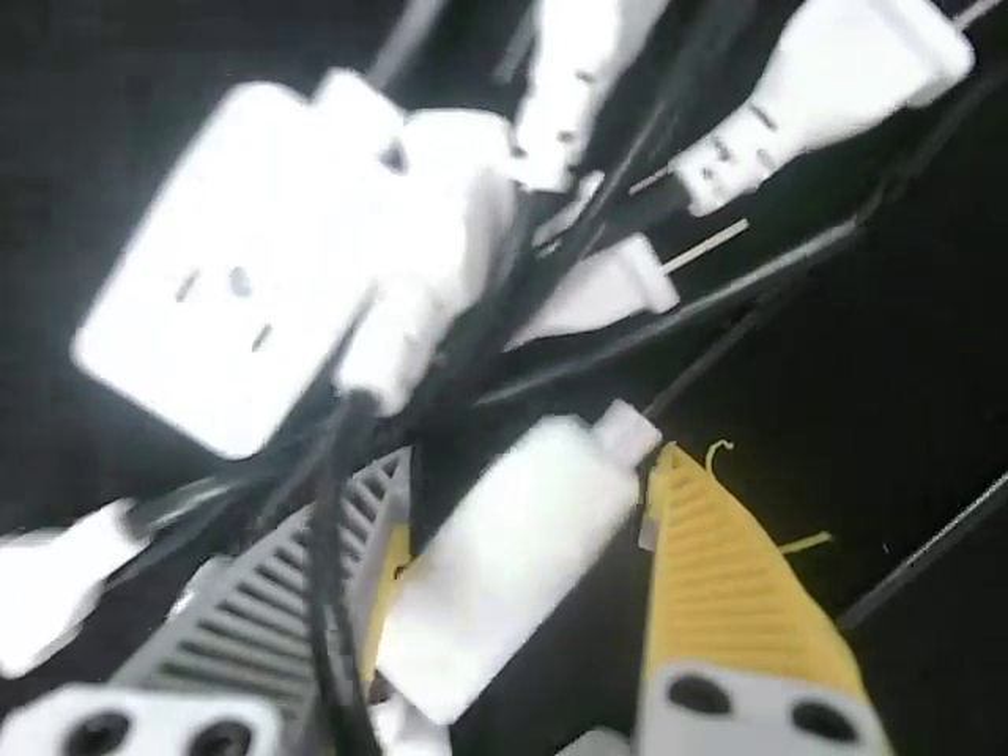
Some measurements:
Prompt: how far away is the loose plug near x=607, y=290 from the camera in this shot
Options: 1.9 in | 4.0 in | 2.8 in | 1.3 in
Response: 4.0 in

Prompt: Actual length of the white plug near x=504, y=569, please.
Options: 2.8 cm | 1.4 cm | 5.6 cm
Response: 5.6 cm

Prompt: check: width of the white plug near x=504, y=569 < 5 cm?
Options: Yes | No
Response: Yes

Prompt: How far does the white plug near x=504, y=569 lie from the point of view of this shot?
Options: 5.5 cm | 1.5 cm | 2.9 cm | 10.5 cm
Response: 10.5 cm

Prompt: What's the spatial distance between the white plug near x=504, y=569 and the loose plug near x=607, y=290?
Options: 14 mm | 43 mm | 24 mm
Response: 43 mm

